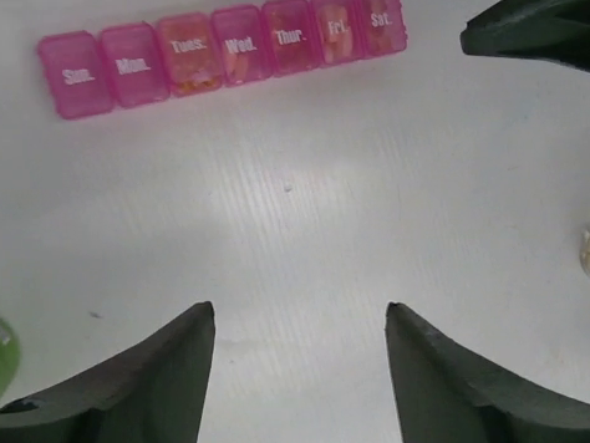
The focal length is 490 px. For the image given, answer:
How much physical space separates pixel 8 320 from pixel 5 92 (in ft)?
0.399

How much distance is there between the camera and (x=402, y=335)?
0.122 metres

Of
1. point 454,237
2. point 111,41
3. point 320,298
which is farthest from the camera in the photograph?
point 454,237

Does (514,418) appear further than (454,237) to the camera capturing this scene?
No

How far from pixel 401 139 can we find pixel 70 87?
0.199 meters

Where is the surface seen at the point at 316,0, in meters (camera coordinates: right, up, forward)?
(0.012, 0.124, 0.285)

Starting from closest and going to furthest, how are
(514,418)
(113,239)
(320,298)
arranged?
(514,418) → (113,239) → (320,298)

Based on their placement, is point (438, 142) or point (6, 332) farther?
point (438, 142)

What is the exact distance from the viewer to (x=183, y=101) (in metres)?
0.286

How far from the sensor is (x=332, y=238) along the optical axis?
12.62 inches

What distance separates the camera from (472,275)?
0.356 metres

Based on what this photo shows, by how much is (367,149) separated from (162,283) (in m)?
0.153

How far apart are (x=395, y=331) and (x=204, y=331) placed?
53 millimetres

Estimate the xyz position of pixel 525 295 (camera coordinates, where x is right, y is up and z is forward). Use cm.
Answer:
(17.8, -5.7, 37.3)

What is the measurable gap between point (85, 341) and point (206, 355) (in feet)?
0.562

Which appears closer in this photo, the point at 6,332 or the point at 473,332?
the point at 6,332

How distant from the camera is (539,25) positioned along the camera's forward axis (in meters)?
0.142

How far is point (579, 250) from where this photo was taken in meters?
0.385

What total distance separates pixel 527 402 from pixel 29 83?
278 millimetres

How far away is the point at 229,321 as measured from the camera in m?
0.304

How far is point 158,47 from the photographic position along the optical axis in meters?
0.261

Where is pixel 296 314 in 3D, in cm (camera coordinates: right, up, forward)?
(0.1, -6.1, 31.7)

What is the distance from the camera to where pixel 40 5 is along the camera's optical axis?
0.264 metres
